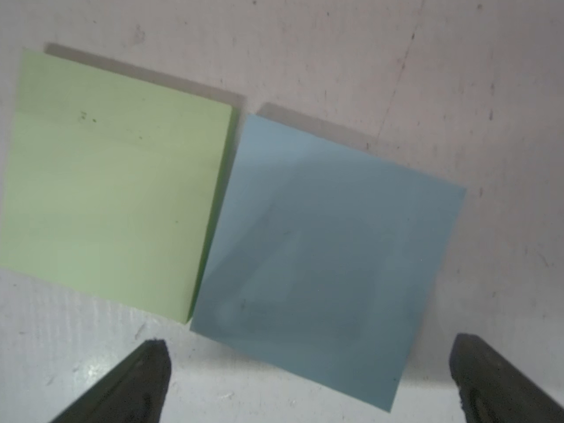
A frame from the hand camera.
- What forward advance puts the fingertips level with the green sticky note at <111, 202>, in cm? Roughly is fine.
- 3 cm
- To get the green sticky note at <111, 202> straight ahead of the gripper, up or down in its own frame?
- up
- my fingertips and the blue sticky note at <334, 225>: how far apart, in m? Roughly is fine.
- 0.04 m
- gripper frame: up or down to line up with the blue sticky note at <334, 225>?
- up
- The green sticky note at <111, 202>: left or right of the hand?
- left
